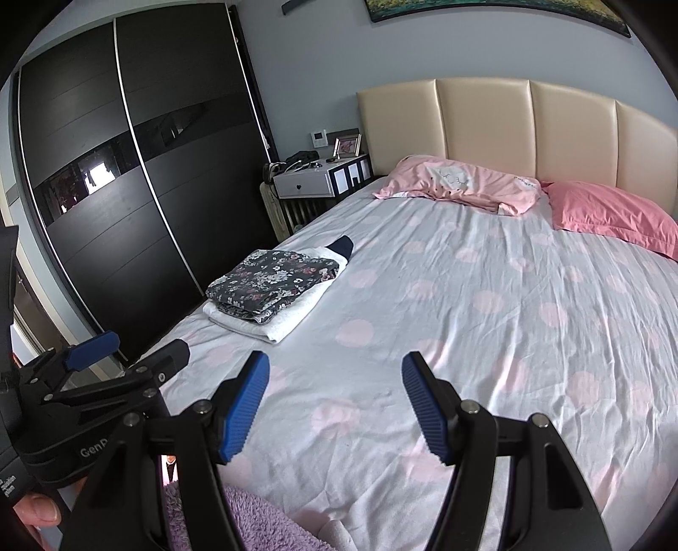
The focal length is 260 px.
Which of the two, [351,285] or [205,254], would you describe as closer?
[351,285]

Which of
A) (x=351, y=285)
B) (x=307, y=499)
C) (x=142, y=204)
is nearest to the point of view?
(x=307, y=499)

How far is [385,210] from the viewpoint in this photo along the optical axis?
972mm

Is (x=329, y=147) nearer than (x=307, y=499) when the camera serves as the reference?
No

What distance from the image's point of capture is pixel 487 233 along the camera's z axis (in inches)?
26.71

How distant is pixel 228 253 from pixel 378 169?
3.726 feet

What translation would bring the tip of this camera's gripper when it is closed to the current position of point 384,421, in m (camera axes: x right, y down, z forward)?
(0.069, 0.159, 0.204)

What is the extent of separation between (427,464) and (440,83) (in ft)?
4.644

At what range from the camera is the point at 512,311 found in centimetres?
42.9

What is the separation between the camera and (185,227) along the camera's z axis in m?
1.411

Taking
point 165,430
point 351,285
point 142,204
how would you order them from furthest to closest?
point 142,204 > point 351,285 > point 165,430

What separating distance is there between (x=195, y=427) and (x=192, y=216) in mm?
1689

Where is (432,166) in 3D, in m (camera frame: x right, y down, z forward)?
(0.440, -0.540, 1.036)

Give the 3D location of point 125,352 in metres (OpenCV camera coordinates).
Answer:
(-1.294, 0.410, 1.181)

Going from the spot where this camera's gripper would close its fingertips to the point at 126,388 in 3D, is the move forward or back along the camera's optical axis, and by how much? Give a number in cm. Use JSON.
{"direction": "back", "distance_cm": 4.1}

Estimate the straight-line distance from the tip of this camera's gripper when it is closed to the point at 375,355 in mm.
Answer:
331

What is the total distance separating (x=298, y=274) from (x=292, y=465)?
395 mm

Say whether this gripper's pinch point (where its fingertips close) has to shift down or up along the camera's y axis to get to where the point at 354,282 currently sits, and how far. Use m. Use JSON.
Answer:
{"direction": "up", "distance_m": 0.045}

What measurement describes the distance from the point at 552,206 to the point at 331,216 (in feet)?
3.016

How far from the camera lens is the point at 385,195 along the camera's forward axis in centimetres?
107.5

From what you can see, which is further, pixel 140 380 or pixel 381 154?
pixel 381 154

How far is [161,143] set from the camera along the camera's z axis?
1.144 metres

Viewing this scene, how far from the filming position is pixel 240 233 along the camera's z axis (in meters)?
1.741

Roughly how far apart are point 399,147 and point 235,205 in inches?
44.88

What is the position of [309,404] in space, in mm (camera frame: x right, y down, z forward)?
(-42, 189, 383)

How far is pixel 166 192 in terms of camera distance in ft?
4.136

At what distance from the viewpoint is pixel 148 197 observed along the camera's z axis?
1177 millimetres
